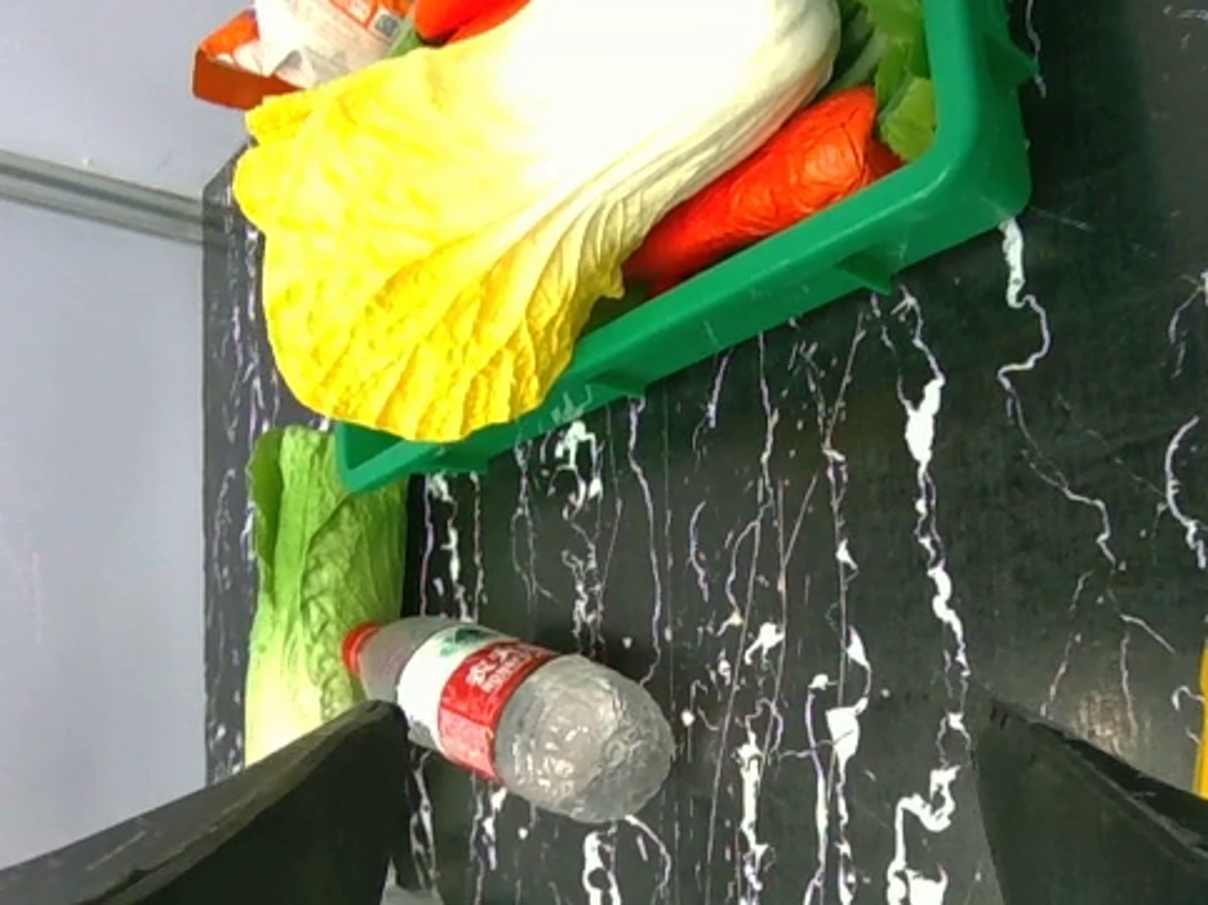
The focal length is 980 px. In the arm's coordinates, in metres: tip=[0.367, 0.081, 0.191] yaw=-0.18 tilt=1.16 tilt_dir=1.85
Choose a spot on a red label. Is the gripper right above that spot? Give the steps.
Red label: pixel (476, 691)
Spot straight below the gripper: (1154, 708)
Error right in the picture ≈ -0.252 m
Error up in the picture ≈ 0.008 m
Picture right, in the arm's axes = (cos(yaw), sin(yaw)) = (cos(-0.18), sin(-0.18)) = (0.984, -0.179)
Picture up, in the arm's axes = (-sin(yaw), cos(yaw)) = (0.179, 0.984)
Move = error right · picture right + error up · picture up = -0.252 · (0.984, -0.179) + 0.008 · (0.179, 0.984) = (-0.247, 0.053) m
Goal = tip + move = (0.367, 0.081) + (-0.247, 0.053) = (0.120, 0.134) m
Distance to move = √((-0.247)² + 0.053²) = 0.253 m
Lined up (within 0.02 m)? 0.253 ≥ 0.02, so no
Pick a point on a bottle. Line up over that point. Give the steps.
Bottle: pixel (553, 726)
Spot straight below the gripper: (1154, 708)
Error right in the picture ≈ -0.202 m
Error up in the picture ≈ -0.006 m
Picture right, in the arm's axes = (cos(yaw), sin(yaw)) = (cos(-0.18), sin(-0.18)) = (0.984, -0.179)
Picture up, in the arm's axes = (-sin(yaw), cos(yaw)) = (0.179, 0.984)
Move = error right · picture right + error up · picture up = -0.202 · (0.984, -0.179) + (-0.006) · (0.179, 0.984) = (-0.200, 0.030) m
Goal = tip + move = (0.367, 0.081) + (-0.200, 0.030) = (0.167, 0.111) m
Distance to move = √((-0.200)² + 0.030²) = 0.202 m
Already lined up (within 0.02 m)? 0.202 ≥ 0.02, so no
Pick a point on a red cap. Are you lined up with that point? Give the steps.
Red cap: pixel (358, 638)
Spot straight below the gripper: (1154, 708)
Error right in the picture ≈ -0.389 m
Error up in the picture ≈ 0.037 m
Picture right, in the arm's axes = (cos(yaw), sin(yaw)) = (cos(-0.18), sin(-0.18)) = (0.984, -0.179)
Picture up, in the arm's axes = (-sin(yaw), cos(yaw)) = (0.179, 0.984)
Move = error right · picture right + error up · picture up = -0.389 · (0.984, -0.179) + 0.037 · (0.179, 0.984) = (-0.376, 0.106) m
Goal = tip + move = (0.367, 0.081) + (-0.376, 0.106) = (-0.009, 0.187) m
Distance to move = √((-0.376)² + 0.106²) = 0.391 m
Lined up (within 0.02 m)? 0.391 ≥ 0.02, so no
